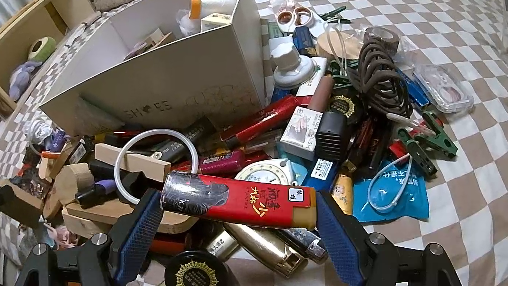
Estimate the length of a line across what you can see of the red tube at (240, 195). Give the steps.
True span ≈ 2.1 cm
Edges: (237, 223), (242, 180)
Apparent span = √((242 - 237)² + (223 - 180)²) = 43 px
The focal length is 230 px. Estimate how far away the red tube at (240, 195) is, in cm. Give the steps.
Distance = focal length · true span / apparent span = 230 · 2.1 / 43 = 11.2 cm
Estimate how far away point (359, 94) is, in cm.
19.8
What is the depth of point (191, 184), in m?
0.11
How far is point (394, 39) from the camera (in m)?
0.21
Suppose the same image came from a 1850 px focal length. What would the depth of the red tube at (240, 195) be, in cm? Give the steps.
Distance = focal length · true span / apparent span = 1850 · 2.1 / 43 = 90.3 cm
